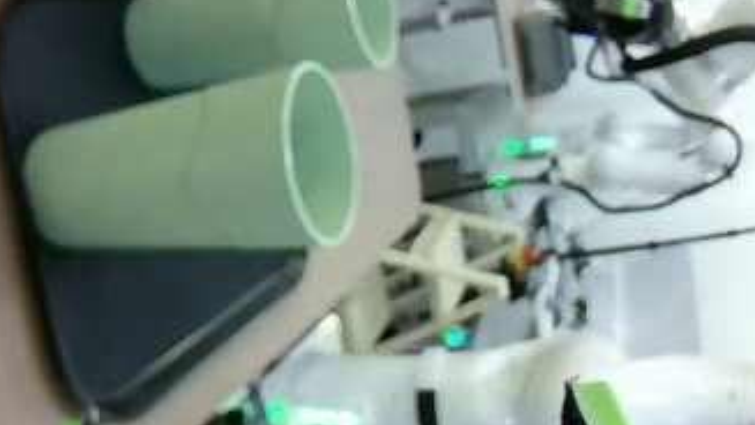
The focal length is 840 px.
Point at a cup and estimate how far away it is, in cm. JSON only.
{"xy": [243, 165], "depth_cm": 36.4}
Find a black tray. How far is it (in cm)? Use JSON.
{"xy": [135, 317], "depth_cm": 50.5}
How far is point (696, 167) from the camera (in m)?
2.181
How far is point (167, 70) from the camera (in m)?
0.534
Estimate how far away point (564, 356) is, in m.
0.901
